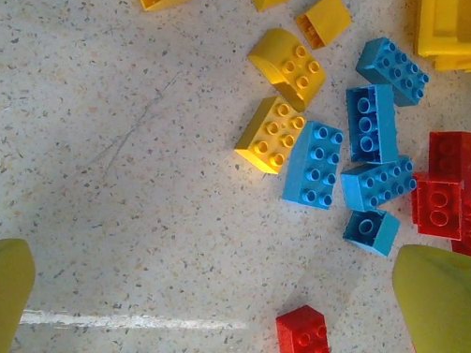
Input: Of left or right, which half of the picture lacks the blue legos at (313, 164)?
Output: Left.
Input: Is this statement false or true: the red legos at (446, 193) is not to the left of the blue legos at (313, 164)?
Output: True.
Input: Coming at the yellow legos at (272, 132) from the same side as the red legos at (446, 193): is that the left or right in the camera image?
Output: Right.
Input: On which side of the yellow legos at (272, 132), left or right as the camera sees it, should a brace go so it doesn't tip when the gripper pulls it sideways?
Output: Left.
